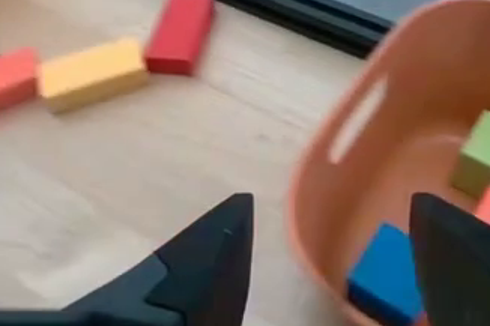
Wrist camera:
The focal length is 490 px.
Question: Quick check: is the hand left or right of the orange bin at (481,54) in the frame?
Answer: left

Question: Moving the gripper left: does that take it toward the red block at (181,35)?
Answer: yes

